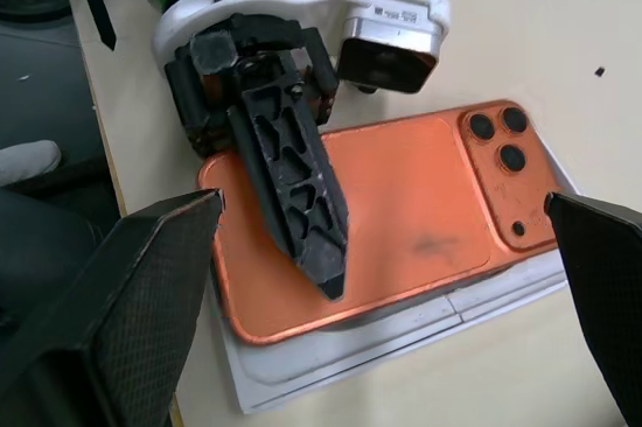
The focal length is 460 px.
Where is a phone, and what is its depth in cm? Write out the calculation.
Position in the image: (446, 188)
Edges: (367, 126), (401, 300)
Size in the image = sqrt((401 - 367)**2 + (300 - 126)**2) = 177 px
Actual size ~ 7.3 cm
Distance from the camera = focal length * actual size / size in the image = 460 * 7.3 / 177 = 19.0 cm
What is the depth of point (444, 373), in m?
0.186
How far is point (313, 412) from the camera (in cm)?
17.8
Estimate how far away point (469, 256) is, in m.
0.183
